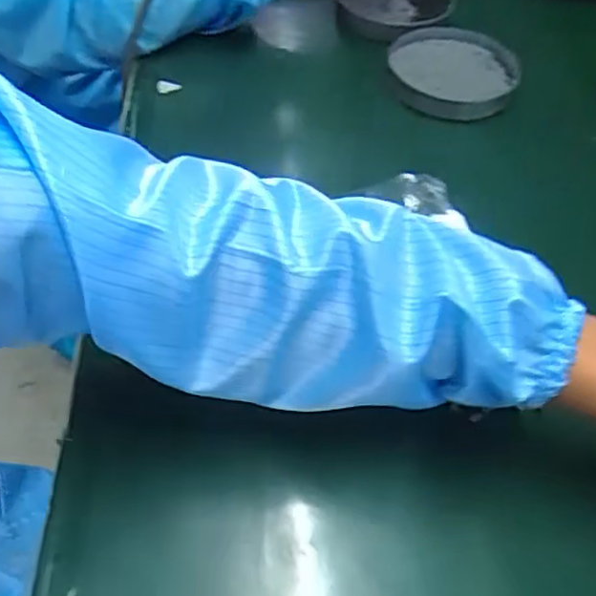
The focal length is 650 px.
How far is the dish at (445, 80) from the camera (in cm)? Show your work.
Edges: (387, 69), (520, 69)
Physical span ≈ 12.3 cm
Apparent span = 520 - 387 = 133 px
Depth = focal length × physical span / apparent span = 650 × 12.3 / 133 = 60.1 cm
